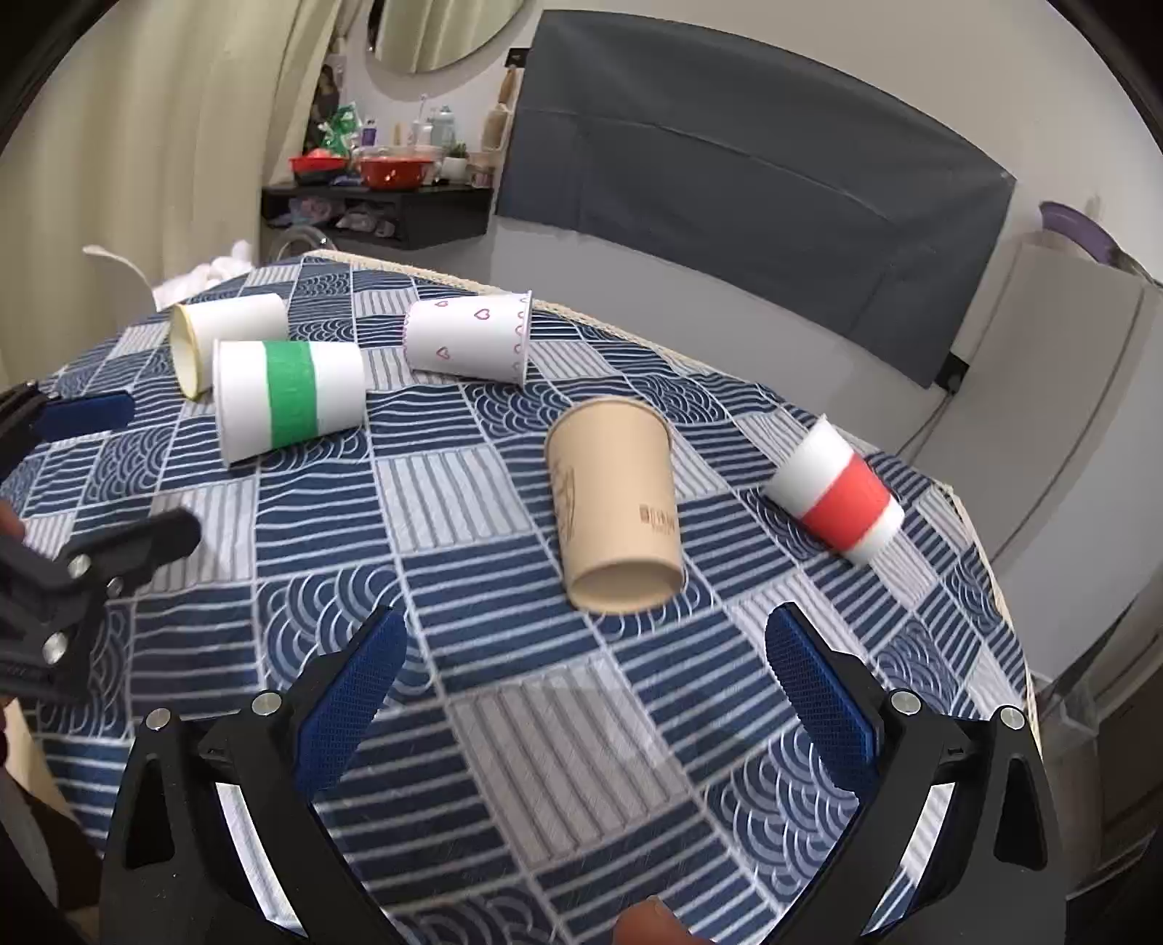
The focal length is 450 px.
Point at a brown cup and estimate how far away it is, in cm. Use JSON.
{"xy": [608, 451], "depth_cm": 19.8}
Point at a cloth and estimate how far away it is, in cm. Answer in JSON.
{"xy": [554, 765], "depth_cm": 14.4}
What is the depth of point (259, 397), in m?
0.18
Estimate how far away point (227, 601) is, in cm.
15.0
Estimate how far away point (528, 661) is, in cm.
17.6
